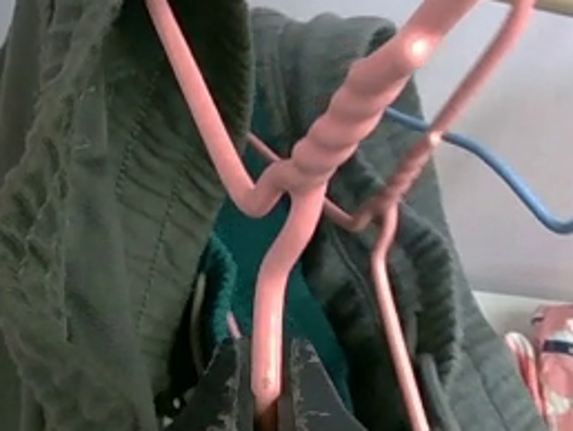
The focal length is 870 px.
Depth reading at the spot at <276, 81> in inches? Roughly is fine.
14 inches
Depth reading at the spot at <52, 383> in inches? Roughly is fine.
6 inches
Depth reading at the spot at <280, 43> in inches? Roughly is fine.
14 inches
Depth reading at the spot at <165, 125> in inches? Roughly is fine.
8 inches
Depth reading at the spot at <287, 125> in inches? Roughly is fine.
14 inches
Depth reading at the spot at <547, 158> in inches? Roughly is fine.
28 inches
How far is the spot at <554, 32> from where the picture was taken in inches? Roughly is fine.
23 inches
